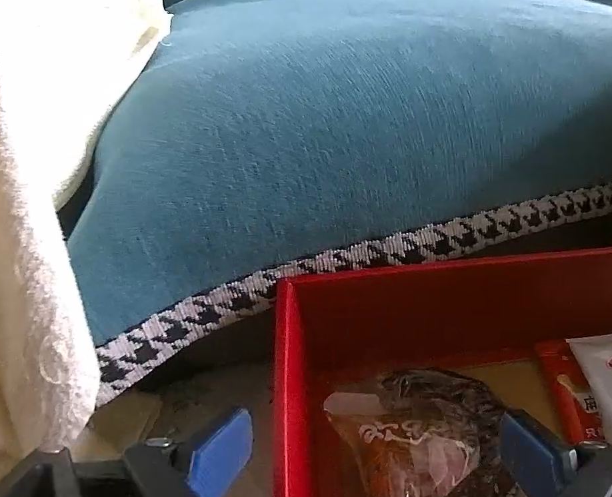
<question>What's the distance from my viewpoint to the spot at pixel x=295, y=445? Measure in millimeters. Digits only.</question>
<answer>181</answer>
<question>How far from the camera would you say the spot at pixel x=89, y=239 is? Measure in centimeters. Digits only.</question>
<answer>20.6</answer>
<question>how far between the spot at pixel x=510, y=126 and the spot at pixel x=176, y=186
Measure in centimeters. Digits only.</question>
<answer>17.6</answer>
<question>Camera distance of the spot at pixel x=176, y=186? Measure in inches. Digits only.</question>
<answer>8.4</answer>
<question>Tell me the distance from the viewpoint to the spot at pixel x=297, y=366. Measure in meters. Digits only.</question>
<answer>0.223</answer>
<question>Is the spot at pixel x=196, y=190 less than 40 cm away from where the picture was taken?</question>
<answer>yes</answer>
